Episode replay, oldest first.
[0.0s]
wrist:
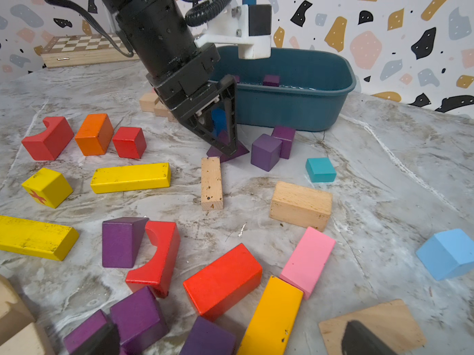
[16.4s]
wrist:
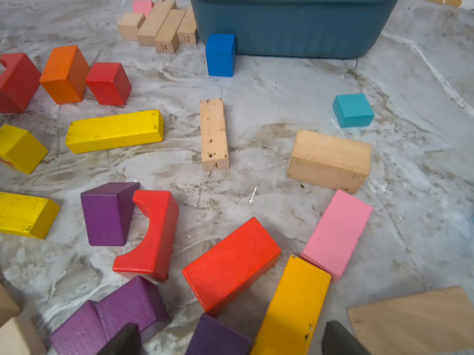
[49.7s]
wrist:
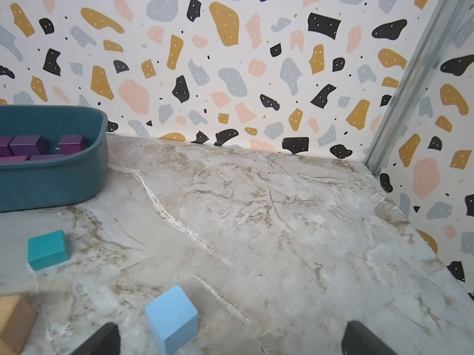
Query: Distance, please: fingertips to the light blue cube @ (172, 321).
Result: 8.6 cm.
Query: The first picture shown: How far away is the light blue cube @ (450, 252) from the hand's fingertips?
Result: 21.0 cm.
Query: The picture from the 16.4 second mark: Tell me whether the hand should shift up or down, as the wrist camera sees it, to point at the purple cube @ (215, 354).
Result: Down.
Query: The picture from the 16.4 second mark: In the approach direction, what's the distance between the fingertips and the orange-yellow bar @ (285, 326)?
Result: 3.3 cm.
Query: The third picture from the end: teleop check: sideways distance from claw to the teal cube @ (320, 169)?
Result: 10.7 cm to the right.
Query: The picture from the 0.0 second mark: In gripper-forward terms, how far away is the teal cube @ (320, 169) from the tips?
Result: 21.2 cm.
